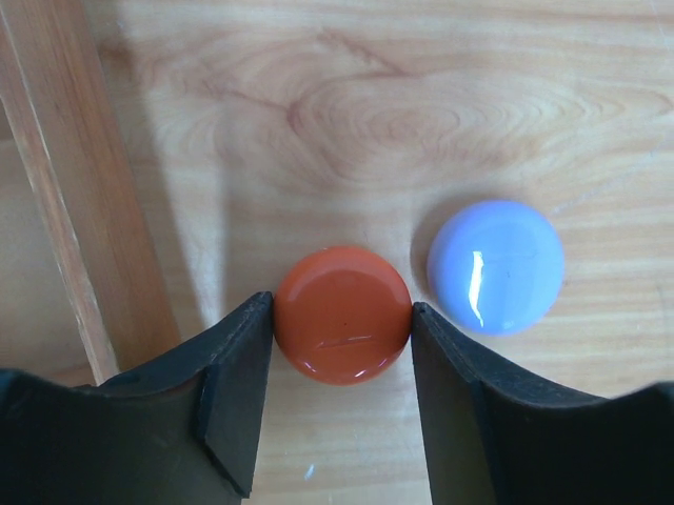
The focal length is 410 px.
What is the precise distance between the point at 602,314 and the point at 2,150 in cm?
23.3

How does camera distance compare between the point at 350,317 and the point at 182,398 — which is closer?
the point at 182,398

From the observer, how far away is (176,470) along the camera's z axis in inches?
2.66

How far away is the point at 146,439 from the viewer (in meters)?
0.06

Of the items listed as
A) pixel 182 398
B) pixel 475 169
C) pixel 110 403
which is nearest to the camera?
pixel 110 403

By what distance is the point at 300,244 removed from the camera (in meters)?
0.15

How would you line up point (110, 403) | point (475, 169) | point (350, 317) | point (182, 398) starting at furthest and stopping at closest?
point (475, 169) → point (350, 317) → point (182, 398) → point (110, 403)

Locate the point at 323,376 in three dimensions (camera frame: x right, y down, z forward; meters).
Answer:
(-0.007, 0.040, 0.138)

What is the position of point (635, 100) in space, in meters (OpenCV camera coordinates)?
(0.114, -0.061, 0.159)

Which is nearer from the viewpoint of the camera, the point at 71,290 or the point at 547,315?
the point at 71,290

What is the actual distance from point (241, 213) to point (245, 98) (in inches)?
1.59

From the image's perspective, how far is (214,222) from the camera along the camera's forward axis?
0.490 ft

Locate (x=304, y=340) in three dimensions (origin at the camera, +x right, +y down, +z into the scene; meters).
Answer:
(-0.013, 0.028, 0.135)

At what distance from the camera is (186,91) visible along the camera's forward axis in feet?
0.47

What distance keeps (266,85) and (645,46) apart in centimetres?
14.5

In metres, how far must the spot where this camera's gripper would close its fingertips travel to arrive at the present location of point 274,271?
0.03

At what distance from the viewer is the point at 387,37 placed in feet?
0.48

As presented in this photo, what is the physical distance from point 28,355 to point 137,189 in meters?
0.07

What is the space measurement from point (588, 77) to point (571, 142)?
0.082ft

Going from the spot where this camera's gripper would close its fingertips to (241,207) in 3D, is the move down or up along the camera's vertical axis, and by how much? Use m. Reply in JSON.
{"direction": "up", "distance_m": 0.036}

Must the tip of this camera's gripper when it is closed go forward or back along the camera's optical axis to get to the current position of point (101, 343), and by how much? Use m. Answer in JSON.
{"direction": "back", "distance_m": 0.044}

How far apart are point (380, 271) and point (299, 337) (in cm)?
3.4

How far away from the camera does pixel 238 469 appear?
4.02 inches

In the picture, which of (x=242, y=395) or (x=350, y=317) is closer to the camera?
(x=242, y=395)

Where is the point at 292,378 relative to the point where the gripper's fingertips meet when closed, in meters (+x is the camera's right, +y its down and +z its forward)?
(-0.019, 0.029, 0.011)

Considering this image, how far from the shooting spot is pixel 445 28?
14.8 cm

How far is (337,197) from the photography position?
0.15 m
